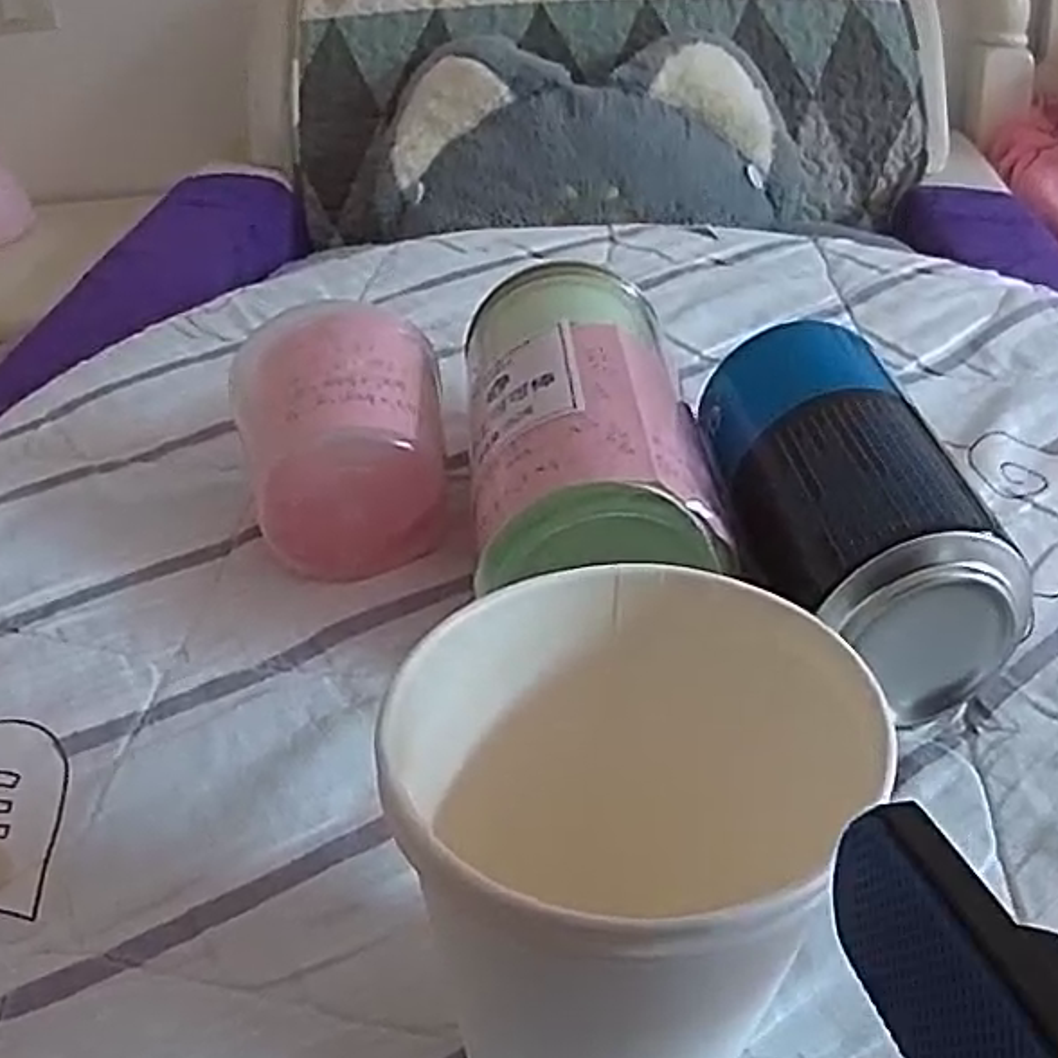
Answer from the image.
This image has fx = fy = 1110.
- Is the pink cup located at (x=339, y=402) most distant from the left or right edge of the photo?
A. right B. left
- A. right
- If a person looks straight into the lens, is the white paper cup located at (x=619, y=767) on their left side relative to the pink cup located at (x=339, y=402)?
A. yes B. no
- A. yes
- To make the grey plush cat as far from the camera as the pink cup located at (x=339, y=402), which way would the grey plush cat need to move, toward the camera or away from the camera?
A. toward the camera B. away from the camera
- A. toward the camera
